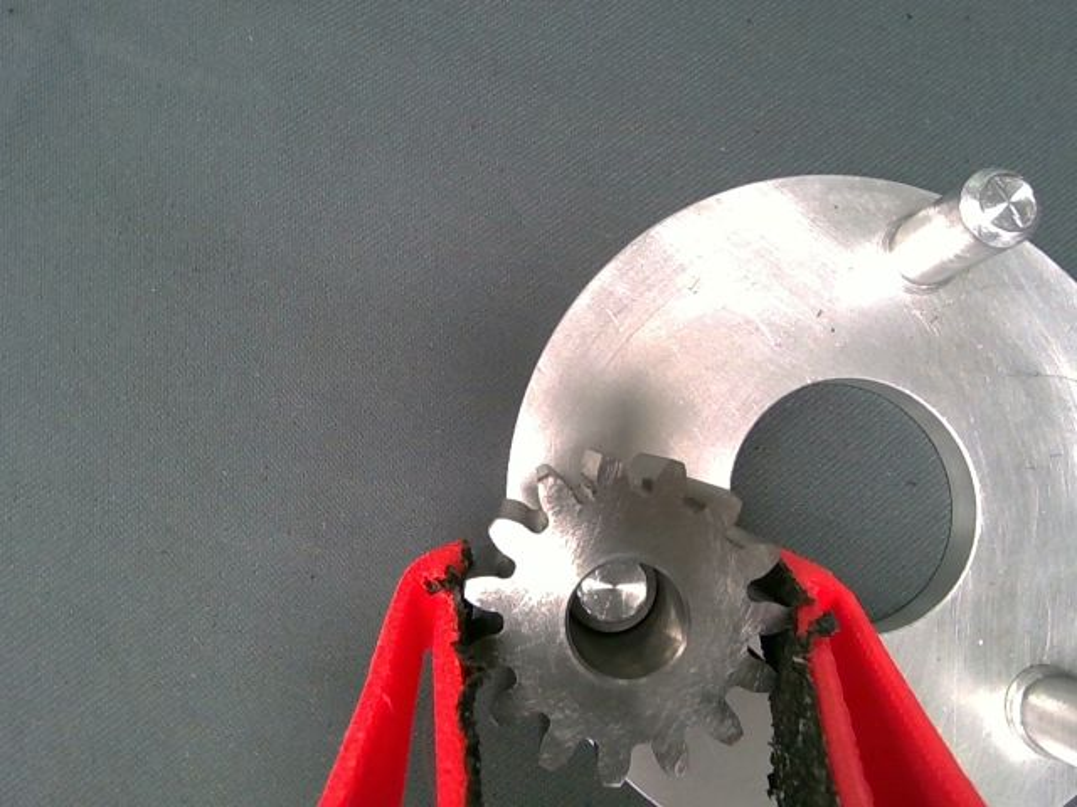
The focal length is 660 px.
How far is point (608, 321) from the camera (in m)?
0.125
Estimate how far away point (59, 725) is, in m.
0.117
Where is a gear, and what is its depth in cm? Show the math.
Position in the image: (623, 690)
Edge pixels: (604, 457), (647, 741)
Span in the image = √((647 − 604)² + (741 − 457)²) = 287 px
Actual span ≈ 3.5 cm
Distance from the camera = focal length × actual span ÷ span in the image = 660 × 3.5 ÷ 287 = 8.0 cm
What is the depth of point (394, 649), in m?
0.074
